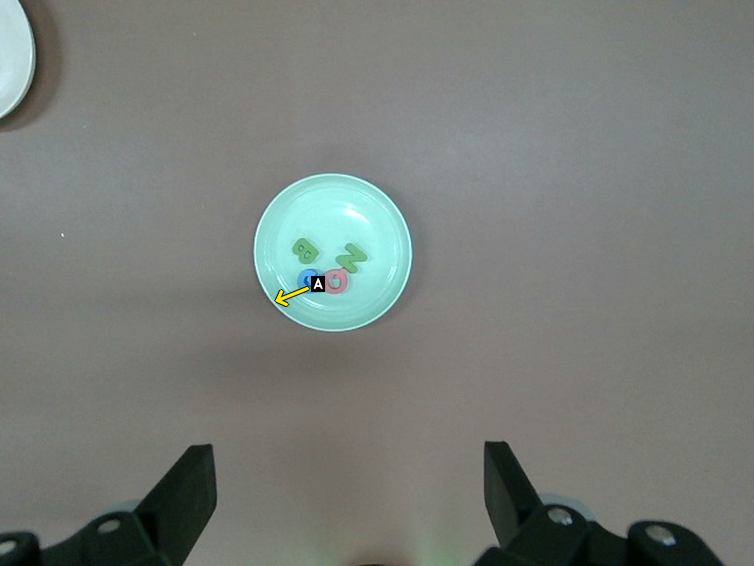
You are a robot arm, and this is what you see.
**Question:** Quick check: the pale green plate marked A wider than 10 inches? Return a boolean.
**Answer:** false

